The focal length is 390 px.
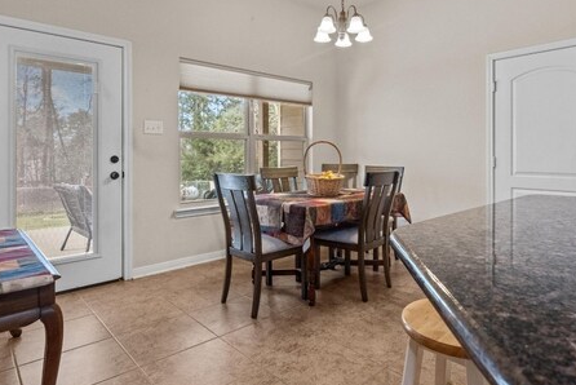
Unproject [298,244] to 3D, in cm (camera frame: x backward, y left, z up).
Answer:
(-268, -9, -35)

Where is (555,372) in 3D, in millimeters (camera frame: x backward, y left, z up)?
(-322, -228, -152)

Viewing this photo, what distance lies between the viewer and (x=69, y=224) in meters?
3.18

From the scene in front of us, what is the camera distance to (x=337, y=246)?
2.82 meters

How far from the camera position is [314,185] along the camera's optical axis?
10.1 feet

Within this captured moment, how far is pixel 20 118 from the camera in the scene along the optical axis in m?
2.93

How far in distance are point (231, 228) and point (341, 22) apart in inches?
70.0

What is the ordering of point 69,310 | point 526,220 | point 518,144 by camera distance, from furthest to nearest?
point 518,144, point 69,310, point 526,220

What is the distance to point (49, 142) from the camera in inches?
120

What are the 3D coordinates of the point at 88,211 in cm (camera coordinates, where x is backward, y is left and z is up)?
(-327, 157, -14)

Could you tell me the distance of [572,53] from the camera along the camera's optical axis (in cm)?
299

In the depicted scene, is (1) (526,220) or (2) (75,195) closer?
(1) (526,220)

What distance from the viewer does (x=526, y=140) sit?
10.9ft

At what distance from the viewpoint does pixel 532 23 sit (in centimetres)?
319

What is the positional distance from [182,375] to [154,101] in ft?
7.82

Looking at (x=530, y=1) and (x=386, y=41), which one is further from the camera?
(x=386, y=41)

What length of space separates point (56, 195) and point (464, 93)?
3717 mm

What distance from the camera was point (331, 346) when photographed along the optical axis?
220 cm

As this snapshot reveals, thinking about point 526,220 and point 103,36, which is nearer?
point 526,220

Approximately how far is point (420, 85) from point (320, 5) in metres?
1.62

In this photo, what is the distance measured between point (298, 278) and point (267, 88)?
2201 millimetres

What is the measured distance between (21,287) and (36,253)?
43cm

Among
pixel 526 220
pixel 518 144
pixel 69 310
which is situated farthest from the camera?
pixel 518 144
